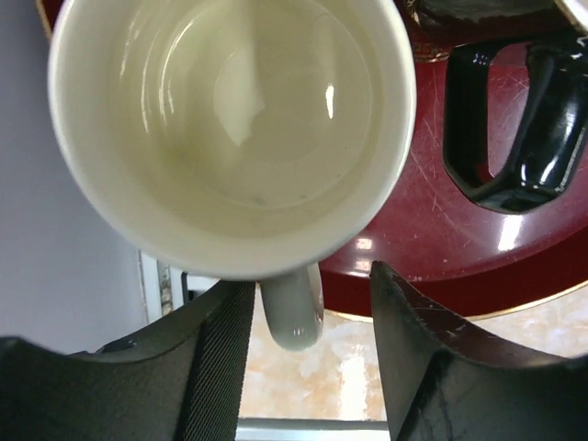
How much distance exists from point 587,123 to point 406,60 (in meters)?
0.040

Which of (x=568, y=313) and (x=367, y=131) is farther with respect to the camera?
(x=568, y=313)

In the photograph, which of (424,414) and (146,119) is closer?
(424,414)

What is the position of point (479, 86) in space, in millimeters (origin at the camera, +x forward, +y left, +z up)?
(124, -59, 43)

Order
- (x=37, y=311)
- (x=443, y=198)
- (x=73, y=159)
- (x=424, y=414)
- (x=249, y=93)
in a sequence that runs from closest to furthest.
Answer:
1. (x=424, y=414)
2. (x=73, y=159)
3. (x=249, y=93)
4. (x=37, y=311)
5. (x=443, y=198)

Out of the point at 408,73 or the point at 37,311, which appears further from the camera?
the point at 37,311

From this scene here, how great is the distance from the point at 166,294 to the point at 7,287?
11.1 centimetres

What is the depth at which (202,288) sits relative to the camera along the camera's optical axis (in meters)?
0.232

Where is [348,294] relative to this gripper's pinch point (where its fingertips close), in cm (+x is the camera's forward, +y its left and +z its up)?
(4.2, -2.0, -1.7)

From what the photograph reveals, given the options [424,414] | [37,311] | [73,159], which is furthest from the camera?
[37,311]

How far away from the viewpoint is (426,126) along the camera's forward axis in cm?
17.7

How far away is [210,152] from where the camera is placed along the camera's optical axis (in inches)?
5.19

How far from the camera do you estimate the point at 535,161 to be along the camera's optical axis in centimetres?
8.2

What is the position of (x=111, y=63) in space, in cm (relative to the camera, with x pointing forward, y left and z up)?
(10.5, 4.8, 4.1)

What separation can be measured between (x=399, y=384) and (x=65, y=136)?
0.339 feet

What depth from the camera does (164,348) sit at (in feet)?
0.234

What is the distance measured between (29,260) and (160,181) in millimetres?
79

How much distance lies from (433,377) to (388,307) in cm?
4.1

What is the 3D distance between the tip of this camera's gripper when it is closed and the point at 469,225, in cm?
9.1

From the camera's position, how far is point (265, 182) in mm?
131

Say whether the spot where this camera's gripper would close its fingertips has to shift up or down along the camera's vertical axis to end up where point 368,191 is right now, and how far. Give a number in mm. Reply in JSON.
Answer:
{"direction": "up", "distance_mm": 27}

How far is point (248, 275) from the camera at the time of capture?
0.111 metres

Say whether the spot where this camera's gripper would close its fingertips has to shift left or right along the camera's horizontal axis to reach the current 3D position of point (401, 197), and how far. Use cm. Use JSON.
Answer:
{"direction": "right", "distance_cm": 4.5}

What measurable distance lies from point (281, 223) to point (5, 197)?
0.337 feet

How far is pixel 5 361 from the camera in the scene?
33 mm

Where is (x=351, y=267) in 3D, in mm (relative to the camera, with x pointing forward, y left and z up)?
(201, -29, -24)

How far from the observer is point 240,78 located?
13.1 cm
